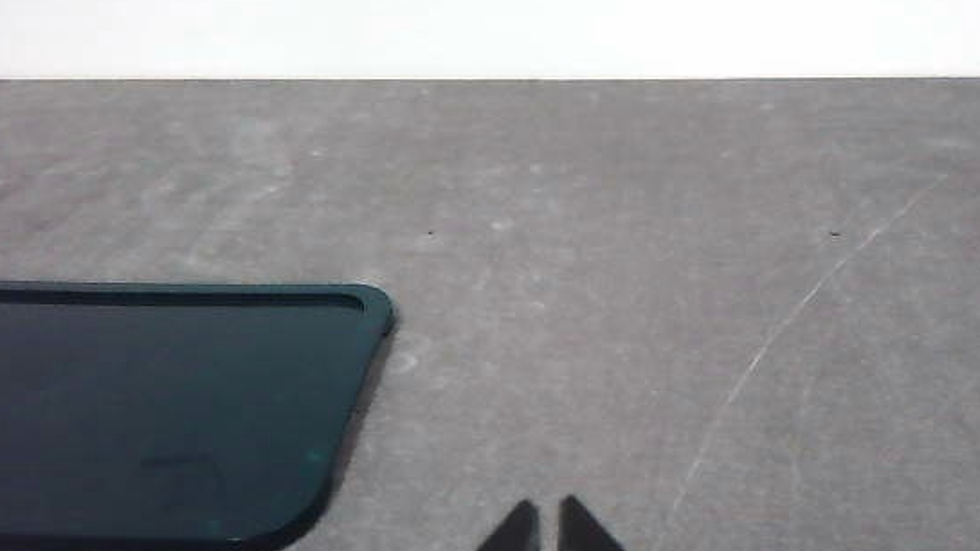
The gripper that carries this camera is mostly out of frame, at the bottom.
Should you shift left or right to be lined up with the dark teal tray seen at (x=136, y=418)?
left
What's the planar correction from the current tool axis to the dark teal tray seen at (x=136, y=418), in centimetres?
left by 16.0, down by 7.5
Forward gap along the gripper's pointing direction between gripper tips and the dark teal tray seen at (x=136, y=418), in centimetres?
18.1
